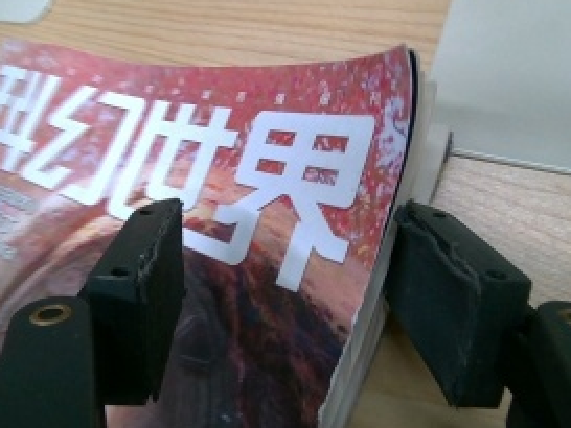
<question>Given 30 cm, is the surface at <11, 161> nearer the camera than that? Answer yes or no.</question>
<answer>Yes.</answer>
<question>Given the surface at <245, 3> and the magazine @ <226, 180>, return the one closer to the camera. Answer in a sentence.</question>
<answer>Comparing the surface at <245, 3> and the magazine @ <226, 180>, the smaller distance from the camera belongs to the magazine @ <226, 180>.</answer>
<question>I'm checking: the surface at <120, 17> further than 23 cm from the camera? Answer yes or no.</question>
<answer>No.</answer>
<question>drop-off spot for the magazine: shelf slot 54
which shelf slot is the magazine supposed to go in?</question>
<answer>it should go in shelf slot 54.</answer>
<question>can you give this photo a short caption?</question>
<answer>robot gripper reaching around a magazine</answer>
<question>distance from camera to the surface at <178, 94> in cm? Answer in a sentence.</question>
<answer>The distance between the camera and the surface at <178, 94> comes out to 14.2 cm.</answer>
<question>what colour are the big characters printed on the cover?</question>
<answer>the big characters are white.</answer>
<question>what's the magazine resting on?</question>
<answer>a light wooden surface</answer>
